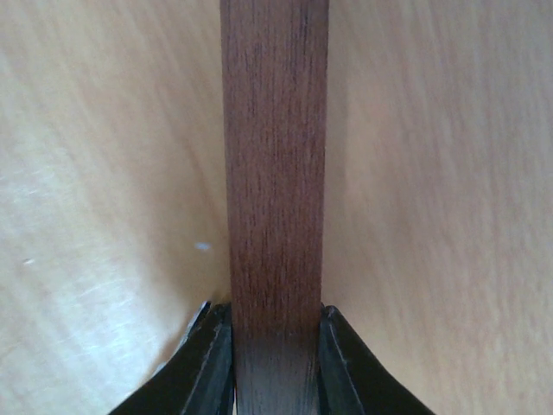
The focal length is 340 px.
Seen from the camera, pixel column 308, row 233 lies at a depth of 7.5 centimeters.
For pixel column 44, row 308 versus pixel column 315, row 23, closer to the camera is pixel column 315, row 23.
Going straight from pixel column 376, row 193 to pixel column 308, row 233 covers 3.0 centimeters.
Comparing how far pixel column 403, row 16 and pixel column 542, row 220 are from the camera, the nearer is pixel column 403, row 16.
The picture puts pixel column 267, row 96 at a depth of 7.0 centimeters.
